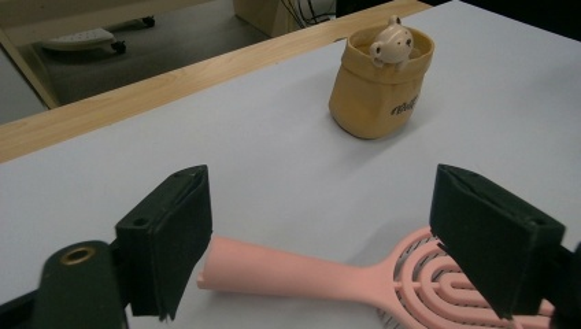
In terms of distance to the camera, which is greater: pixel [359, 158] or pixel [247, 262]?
Pixel [359, 158]
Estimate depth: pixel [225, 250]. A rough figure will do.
Approximately 17 centimeters
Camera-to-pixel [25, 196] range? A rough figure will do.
Approximately 23 centimeters
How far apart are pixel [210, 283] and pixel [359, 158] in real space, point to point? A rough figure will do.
Approximately 16 centimeters
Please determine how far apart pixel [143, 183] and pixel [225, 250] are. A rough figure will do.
Approximately 12 centimeters
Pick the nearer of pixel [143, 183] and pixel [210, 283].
Pixel [210, 283]
